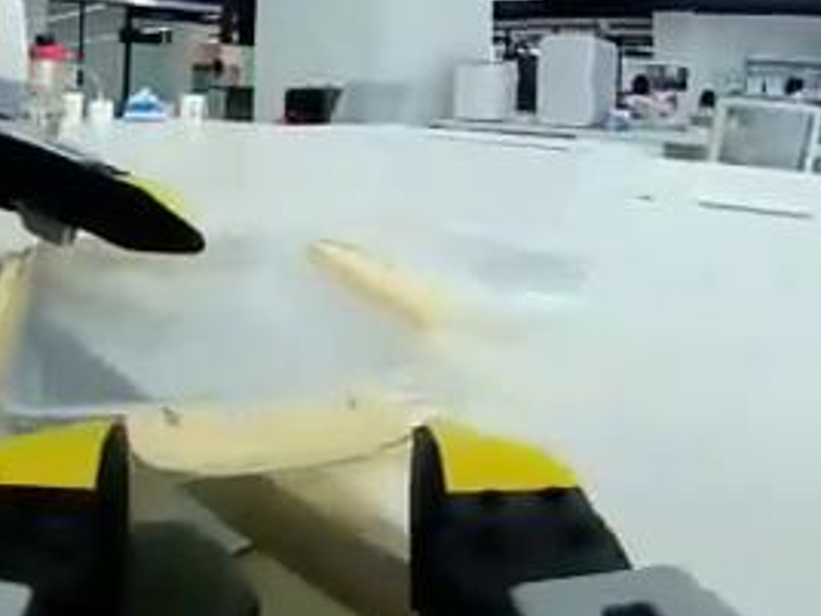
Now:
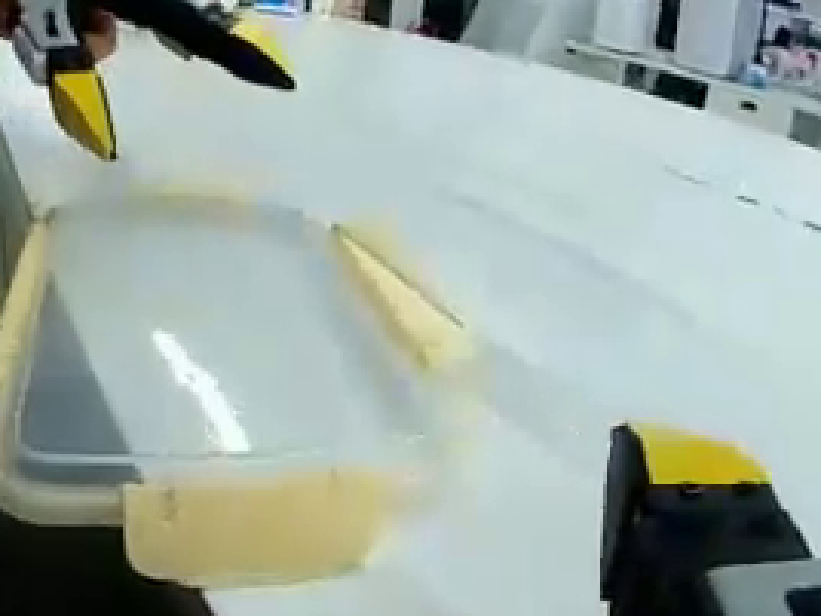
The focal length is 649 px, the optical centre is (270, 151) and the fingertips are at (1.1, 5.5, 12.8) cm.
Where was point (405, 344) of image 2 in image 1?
[399, 309]
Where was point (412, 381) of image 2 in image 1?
[414, 337]
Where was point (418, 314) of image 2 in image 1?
[405, 284]
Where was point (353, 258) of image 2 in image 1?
[332, 257]
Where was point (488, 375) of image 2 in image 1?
[477, 326]
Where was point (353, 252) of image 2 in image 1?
[331, 253]
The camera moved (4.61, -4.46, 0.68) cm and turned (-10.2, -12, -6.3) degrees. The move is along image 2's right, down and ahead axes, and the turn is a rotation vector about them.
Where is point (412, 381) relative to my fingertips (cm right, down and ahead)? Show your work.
In image 1: (414, 337)
Lens distortion: noticeable, but triangulation still works here
With the camera's turn undone = (414, 337) rotated by (10.2, 12, 6.3) degrees = (541, 247)
Parallax in y = 247 - 381 = -134 px
Pixels from centre = 247 - 151 = 96 px
Depth = (focal length · move down - pixels from centre · move ahead) / parallax = (649 · (-4.46) - 96 · 0.68) / (-134) = (-2894.54 - 65.28) / (-134) = -2959.82 / (-134) = 22.1 cm
Right of the camera ≈ 5.1 cm
Down from the camera ≈ 8.3 cm
Offset = (right, down, depth) - fingertips = (5.1, 8.3, 22.1) - (1.1, 5.5, 12.8) = (4.0, 2.8, 9.3) cm
Between the fingers? no
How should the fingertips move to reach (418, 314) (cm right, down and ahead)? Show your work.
In image 1: (405, 284)
Lens distortion: small
With the camera's turn undone = (405, 284) rotated by (10.2, 12, 6.3) degrees = (540, 194)
Parallax in x = 540 - 418 = 122 px
Pixels from centre = 540 - 270 = 270 px
Depth = (focal length · move right - pixels from centre · move ahead) / parallax = (649 · 4.61 - 270 · 0.68) / 122 = (2991.89 - 183.6) / 122 = 2808.29 / 122 = 23.0 cm
Right of the camera ≈ 5.4 cm
Down from the camera ≈ 6.0 cm
Offset = (right, down, depth) - fingertips = (5.4, 6.0, 23.0) - (1.1, 5.5, 12.8) = (4.3, 0.5, 10.2) cm
Between the fingers? no
